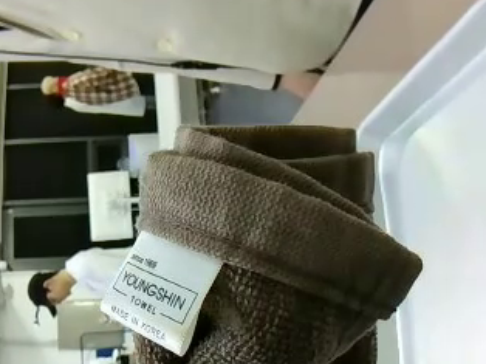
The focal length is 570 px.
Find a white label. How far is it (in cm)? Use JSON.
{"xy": [155, 296], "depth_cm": 11.7}
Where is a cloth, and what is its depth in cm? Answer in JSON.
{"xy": [271, 202], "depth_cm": 10.8}
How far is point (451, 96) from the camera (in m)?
0.396
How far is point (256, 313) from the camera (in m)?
0.110
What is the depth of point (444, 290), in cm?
42.6
